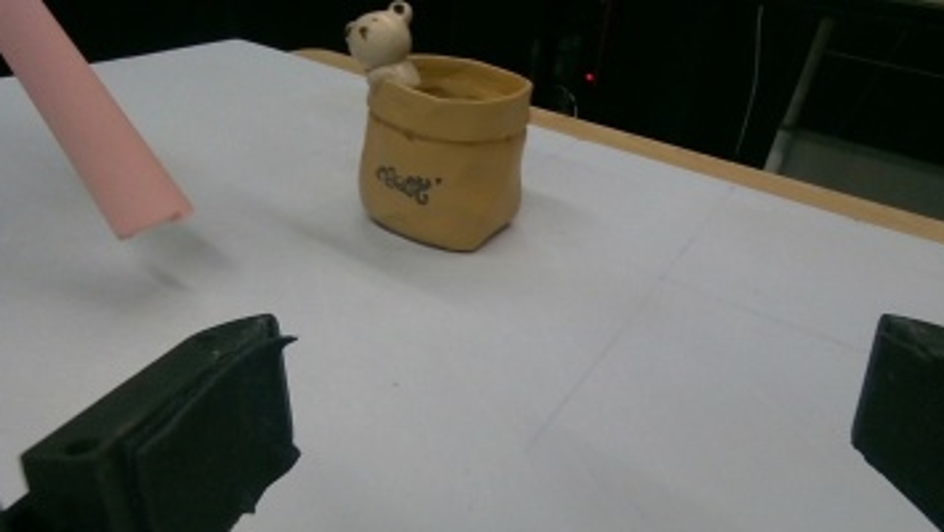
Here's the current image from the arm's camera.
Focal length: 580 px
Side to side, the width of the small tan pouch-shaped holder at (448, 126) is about 7.5 cm.
